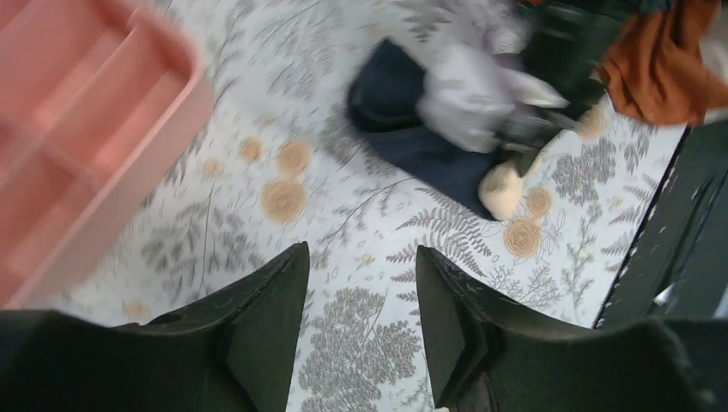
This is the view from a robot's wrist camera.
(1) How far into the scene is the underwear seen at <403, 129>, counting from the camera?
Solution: 34 cm
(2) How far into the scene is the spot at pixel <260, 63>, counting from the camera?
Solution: 34 cm
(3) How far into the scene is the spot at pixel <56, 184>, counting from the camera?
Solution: 29 cm
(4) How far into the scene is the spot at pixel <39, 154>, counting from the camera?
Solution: 26 cm
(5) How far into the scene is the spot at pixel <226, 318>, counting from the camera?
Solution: 7 cm
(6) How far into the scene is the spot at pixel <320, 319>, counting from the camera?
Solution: 34 cm
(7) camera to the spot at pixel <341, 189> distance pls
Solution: 35 cm
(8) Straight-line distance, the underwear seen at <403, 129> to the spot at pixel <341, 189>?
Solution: 8 cm
